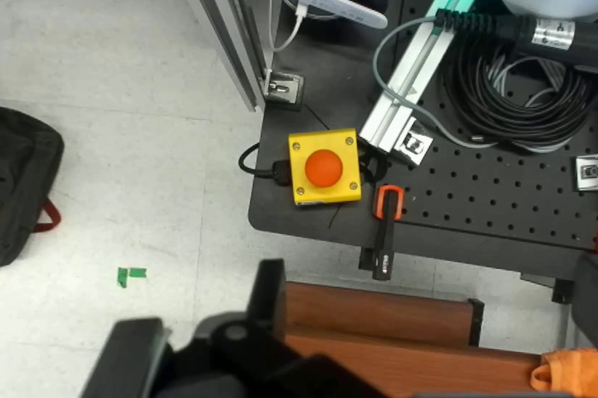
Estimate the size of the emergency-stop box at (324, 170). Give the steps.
True size ≈ 7.7 cm
Edges: (321, 131), (328, 202)
Apparent size = sqrt((328 - 321)^2 + (202 - 131)^2) = 71 px
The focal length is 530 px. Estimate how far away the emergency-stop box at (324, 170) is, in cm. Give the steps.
Depth = focal length * true size / apparent size = 530 * 7.7 / 71 = 57.5 cm
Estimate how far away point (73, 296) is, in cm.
137.8
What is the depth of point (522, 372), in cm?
63.3
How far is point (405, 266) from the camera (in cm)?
138.7
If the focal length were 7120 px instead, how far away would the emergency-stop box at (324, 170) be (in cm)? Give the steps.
Depth = focal length * true size / apparent size = 7120 * 7.7 / 71 = 772.2 cm
